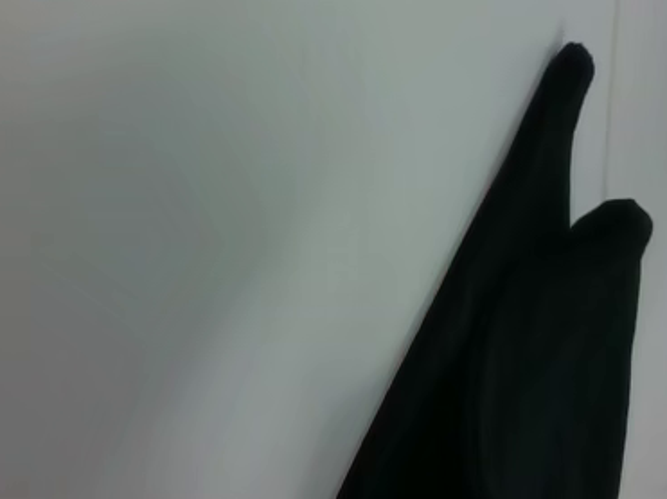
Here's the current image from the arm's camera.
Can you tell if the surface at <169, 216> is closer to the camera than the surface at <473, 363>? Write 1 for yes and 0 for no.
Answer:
1
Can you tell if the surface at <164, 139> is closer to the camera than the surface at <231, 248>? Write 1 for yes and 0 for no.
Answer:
1
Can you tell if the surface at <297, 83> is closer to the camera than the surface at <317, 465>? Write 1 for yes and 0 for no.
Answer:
1
